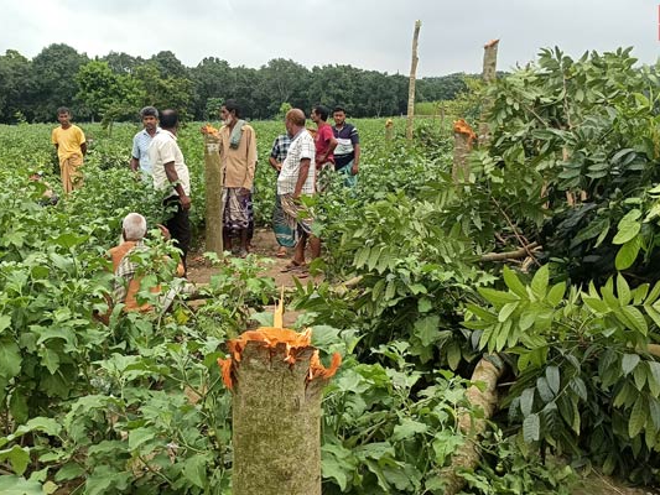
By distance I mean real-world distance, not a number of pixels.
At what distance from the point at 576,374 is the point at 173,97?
26.0 m

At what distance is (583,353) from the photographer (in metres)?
2.77

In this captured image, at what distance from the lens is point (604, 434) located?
2.96 m

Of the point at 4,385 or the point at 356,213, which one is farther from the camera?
the point at 356,213

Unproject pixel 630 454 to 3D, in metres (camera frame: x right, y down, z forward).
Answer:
(1.34, 0.92, 3.03)

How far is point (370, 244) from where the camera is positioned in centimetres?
353

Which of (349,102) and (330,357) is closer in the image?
(330,357)

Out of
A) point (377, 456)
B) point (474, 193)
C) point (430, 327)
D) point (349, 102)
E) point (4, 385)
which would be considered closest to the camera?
point (377, 456)

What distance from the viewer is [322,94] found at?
161 ft

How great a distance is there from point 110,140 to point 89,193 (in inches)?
591

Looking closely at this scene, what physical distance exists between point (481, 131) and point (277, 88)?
55.8 m

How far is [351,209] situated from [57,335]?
2763 mm

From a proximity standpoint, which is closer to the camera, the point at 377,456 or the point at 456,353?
the point at 377,456

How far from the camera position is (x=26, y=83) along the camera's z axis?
198 ft

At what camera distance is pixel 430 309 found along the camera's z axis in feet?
10.8

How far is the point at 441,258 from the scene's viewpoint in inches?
139

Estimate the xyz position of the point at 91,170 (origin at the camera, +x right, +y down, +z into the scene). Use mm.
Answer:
(-2513, -814, 7220)

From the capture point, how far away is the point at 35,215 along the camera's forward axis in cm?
386

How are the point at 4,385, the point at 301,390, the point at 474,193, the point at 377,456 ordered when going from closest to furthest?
the point at 301,390 → the point at 377,456 → the point at 4,385 → the point at 474,193

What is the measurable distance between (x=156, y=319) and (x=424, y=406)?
128 centimetres

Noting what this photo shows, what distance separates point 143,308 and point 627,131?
2.63 meters

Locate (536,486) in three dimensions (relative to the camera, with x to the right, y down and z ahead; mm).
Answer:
(786, 910, 2586)

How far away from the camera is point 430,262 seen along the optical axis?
3.41 meters
